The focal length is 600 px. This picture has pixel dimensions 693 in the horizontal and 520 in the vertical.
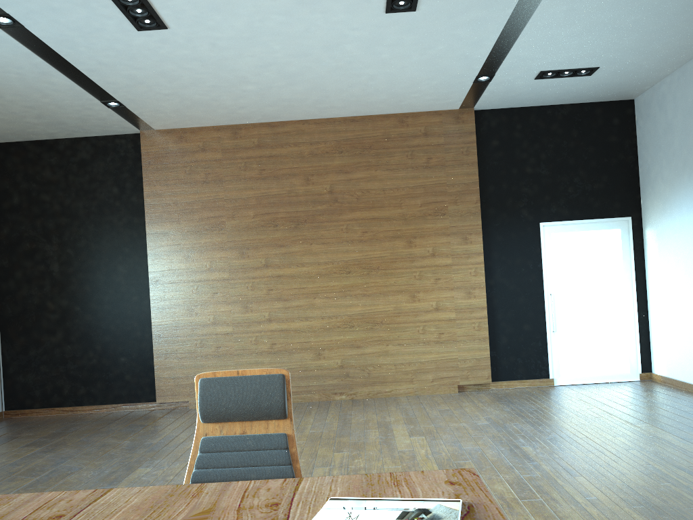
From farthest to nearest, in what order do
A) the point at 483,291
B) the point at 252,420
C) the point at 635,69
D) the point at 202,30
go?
1. the point at 483,291
2. the point at 635,69
3. the point at 202,30
4. the point at 252,420

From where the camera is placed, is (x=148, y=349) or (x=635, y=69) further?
(x=148, y=349)

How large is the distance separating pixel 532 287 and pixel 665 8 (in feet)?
12.0

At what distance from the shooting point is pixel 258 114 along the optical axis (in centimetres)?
757

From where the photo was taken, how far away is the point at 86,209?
8.07 metres

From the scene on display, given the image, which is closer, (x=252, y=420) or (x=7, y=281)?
(x=252, y=420)

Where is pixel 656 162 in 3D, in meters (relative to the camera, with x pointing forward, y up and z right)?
(7.45, 1.55, 3.86)

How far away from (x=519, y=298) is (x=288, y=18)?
4.70m

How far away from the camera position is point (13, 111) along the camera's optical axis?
270 inches

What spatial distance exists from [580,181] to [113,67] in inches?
229

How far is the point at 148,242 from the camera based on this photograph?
313 inches

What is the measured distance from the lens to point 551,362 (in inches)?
312

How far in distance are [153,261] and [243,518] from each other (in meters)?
6.73

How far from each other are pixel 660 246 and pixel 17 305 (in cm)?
841

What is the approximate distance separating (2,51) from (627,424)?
660 centimetres

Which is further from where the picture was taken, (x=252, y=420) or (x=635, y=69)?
(x=635, y=69)

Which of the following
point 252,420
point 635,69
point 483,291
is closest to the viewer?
point 252,420

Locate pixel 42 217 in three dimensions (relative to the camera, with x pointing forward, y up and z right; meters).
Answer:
(8.08, 0.94, -4.10)

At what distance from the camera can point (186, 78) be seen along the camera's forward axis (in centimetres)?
618

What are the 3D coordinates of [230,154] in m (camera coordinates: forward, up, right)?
(7.93, 1.77, -1.53)

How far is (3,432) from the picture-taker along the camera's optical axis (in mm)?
7092

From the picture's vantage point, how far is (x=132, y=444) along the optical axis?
6.10m

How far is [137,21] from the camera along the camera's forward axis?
16.1ft
